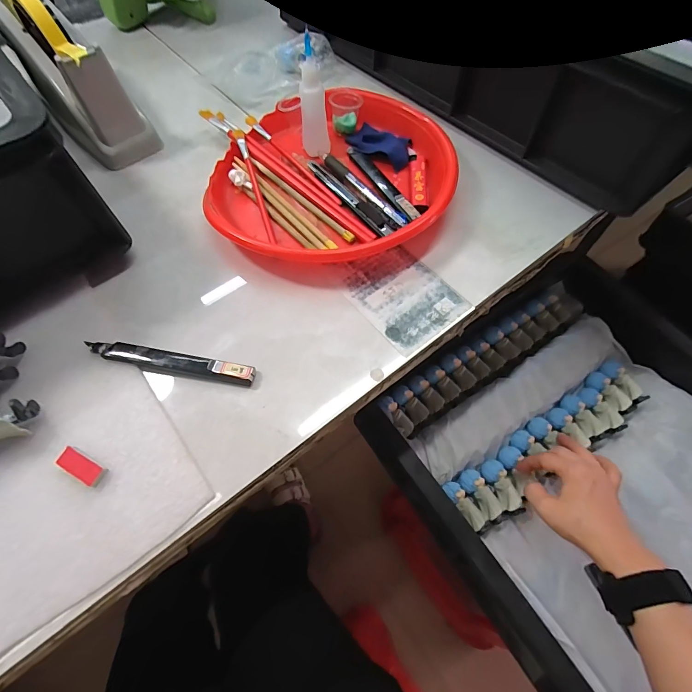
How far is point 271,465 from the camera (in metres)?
0.260

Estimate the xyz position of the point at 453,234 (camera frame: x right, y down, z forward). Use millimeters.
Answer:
(105, -109, 357)

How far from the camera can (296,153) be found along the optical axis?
0.411 m

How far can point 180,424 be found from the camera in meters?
0.268

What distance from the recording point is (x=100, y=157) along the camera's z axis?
0.417m

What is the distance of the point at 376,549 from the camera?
85.6 centimetres

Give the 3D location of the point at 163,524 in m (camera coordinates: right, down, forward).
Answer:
(-0.119, 0.116, 0.237)

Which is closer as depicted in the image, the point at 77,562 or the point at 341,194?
the point at 77,562

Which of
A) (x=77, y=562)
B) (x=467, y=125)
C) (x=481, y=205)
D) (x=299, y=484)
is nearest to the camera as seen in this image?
(x=77, y=562)

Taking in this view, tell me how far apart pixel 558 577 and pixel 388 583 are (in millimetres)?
544

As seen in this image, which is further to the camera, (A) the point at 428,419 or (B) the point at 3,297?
(A) the point at 428,419

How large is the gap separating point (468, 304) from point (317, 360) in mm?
142

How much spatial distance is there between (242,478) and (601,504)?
31.6 cm

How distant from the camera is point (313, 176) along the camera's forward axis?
38.6cm

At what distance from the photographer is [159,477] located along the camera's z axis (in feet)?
0.814

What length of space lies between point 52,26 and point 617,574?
0.724 metres

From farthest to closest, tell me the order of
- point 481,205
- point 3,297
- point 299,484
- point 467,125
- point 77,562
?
1. point 299,484
2. point 467,125
3. point 481,205
4. point 3,297
5. point 77,562

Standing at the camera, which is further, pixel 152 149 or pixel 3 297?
pixel 152 149

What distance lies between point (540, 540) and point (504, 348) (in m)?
0.237

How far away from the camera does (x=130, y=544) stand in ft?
0.761

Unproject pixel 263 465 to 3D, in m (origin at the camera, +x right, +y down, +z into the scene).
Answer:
(-0.058, 0.084, 0.258)

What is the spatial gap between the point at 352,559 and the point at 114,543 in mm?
749

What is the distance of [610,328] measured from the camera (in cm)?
51.8
